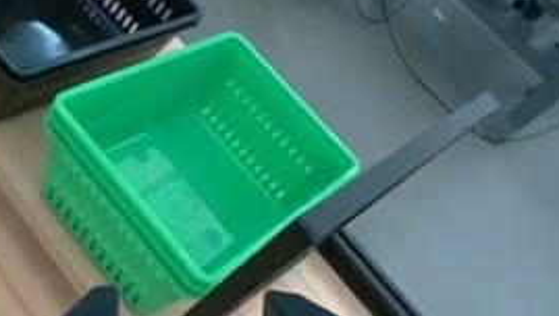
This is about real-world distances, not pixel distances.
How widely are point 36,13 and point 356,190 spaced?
0.888 ft

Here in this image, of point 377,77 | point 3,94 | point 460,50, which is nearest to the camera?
point 3,94

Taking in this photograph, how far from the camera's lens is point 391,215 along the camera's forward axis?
2184mm

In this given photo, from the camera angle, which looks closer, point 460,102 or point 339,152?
point 339,152

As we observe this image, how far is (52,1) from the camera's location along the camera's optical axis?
447mm

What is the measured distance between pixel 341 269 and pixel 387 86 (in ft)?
7.067

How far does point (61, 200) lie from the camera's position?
0.335 meters

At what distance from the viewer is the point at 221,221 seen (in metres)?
0.411

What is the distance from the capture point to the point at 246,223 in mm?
416

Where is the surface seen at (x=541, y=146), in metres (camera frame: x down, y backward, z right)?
(-0.040, -3.084, 1.052)

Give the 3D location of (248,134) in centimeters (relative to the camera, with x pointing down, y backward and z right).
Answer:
(-1.5, -42.4, -2.1)

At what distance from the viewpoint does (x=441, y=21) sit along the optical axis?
127.12 inches

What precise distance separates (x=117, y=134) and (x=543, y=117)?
313.3cm

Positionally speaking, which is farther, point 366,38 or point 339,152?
point 366,38

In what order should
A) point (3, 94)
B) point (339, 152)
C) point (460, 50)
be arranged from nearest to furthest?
point (3, 94), point (339, 152), point (460, 50)

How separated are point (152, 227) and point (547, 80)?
288.8 centimetres

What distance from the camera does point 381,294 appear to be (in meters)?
0.507

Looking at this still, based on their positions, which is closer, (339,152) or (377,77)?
(339,152)

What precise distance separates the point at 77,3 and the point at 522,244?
2.306 meters

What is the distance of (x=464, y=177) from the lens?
2576 mm

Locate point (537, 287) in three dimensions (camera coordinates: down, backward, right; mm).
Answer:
(429, -2394, 816)

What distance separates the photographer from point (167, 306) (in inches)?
12.59

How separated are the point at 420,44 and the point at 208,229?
2.684m
